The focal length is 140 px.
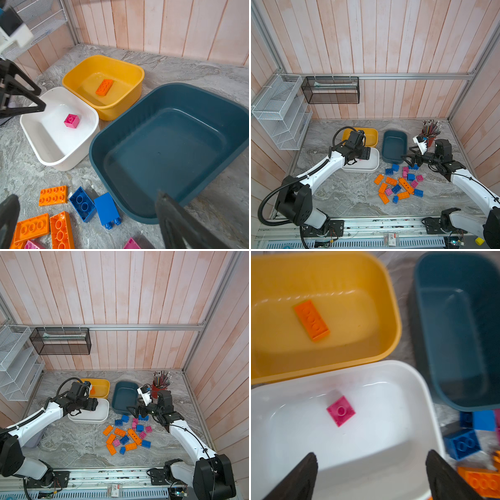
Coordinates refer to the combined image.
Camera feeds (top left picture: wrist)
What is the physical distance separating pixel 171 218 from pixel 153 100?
26.6 cm

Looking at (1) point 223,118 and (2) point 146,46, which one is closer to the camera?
(1) point 223,118

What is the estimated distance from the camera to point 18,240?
0.214m

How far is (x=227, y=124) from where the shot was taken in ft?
0.999

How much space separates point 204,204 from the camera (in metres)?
0.261

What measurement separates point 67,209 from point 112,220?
0.105 metres

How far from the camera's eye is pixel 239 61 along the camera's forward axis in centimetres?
45.8

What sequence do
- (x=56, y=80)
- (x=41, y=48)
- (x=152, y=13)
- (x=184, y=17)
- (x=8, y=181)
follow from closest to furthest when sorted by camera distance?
(x=8, y=181) < (x=184, y=17) < (x=152, y=13) < (x=56, y=80) < (x=41, y=48)

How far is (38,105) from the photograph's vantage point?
0.721 ft

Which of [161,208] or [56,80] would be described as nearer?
[161,208]

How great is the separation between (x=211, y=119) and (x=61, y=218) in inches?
13.25

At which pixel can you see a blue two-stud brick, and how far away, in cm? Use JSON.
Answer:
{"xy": [82, 203], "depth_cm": 25.2}

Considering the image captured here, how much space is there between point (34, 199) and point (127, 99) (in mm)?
308

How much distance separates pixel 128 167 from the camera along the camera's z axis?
11.76 inches

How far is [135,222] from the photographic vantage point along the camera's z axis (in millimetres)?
250

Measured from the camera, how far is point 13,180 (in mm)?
306

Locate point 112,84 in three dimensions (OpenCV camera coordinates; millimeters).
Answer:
(-43, -123, 459)

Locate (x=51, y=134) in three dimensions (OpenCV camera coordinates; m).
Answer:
(-0.218, 0.029, 0.376)
